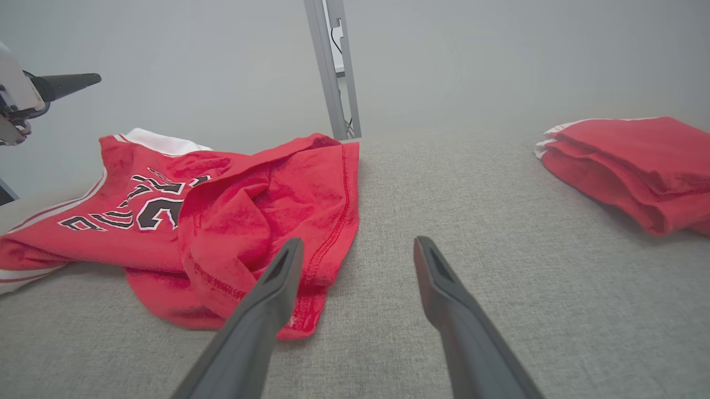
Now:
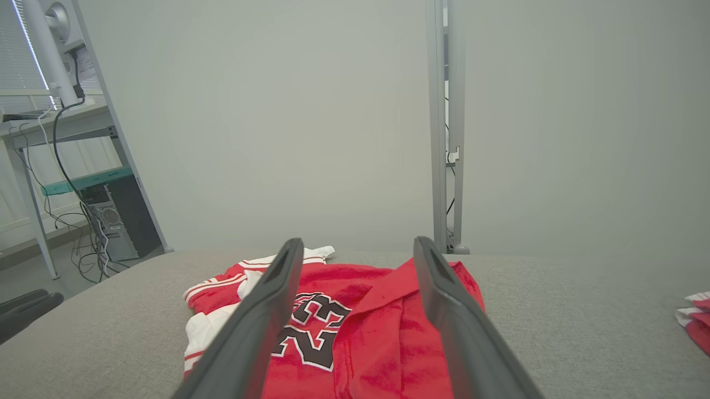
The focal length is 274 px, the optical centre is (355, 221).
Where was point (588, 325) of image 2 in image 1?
[450, 171]
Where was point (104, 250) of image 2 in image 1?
out of view
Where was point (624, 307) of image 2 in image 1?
[488, 152]
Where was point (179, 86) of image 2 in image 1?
out of view
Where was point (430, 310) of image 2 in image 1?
on the gripper
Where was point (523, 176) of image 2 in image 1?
[413, 52]
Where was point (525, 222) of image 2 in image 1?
[420, 107]
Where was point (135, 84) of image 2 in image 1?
out of view
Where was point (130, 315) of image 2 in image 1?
out of view
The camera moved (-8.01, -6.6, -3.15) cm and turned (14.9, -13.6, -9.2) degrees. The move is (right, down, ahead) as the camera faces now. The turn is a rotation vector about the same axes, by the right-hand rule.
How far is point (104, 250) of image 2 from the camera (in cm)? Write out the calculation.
Same point in image 1: out of view, so can't triangulate
Depth ≈ 145.4 cm
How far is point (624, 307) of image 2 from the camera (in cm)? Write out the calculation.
Same point in image 1: (488, 152)
Lens distortion: too large to triangulate
Depth ≈ 28.1 cm
